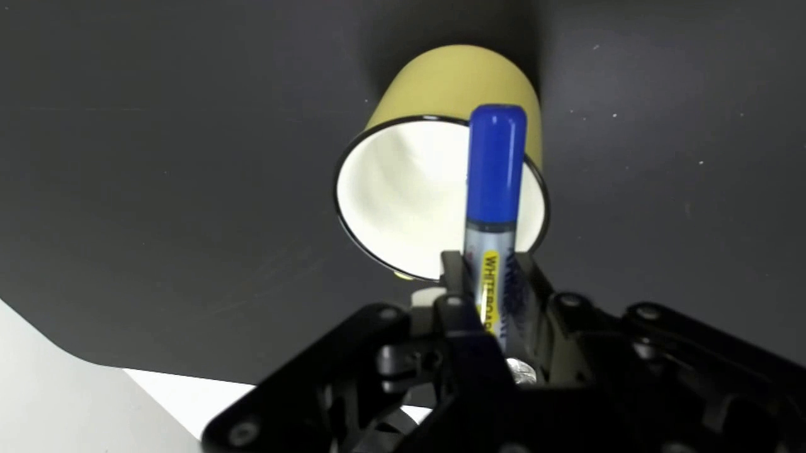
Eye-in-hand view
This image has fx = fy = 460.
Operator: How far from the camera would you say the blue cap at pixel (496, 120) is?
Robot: 5 in.
